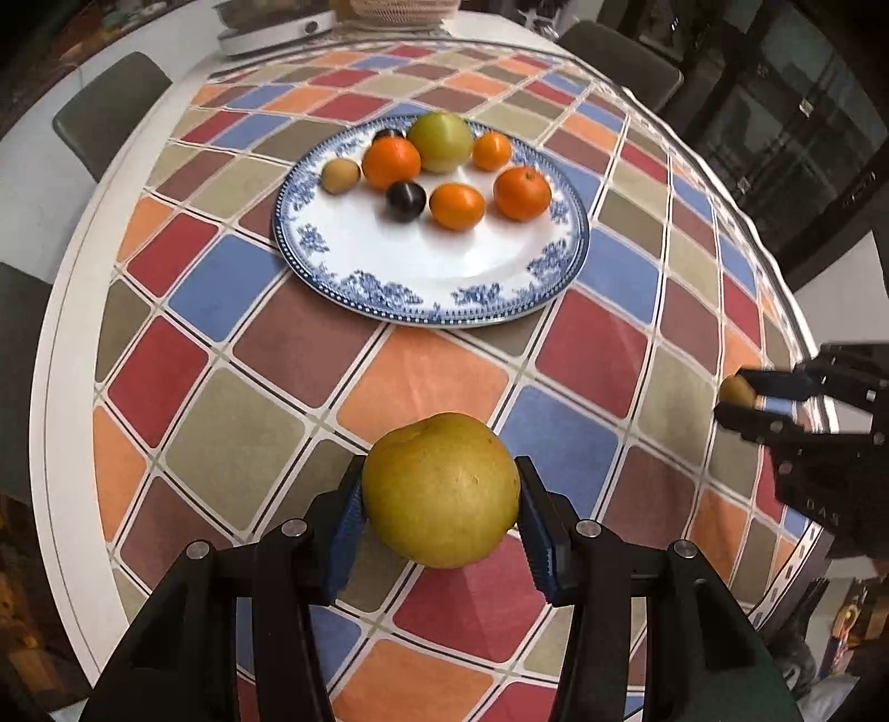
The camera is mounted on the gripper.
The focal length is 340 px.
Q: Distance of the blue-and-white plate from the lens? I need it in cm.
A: 19.4
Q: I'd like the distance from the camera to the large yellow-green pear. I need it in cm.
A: 8.3
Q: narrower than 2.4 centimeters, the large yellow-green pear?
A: No.
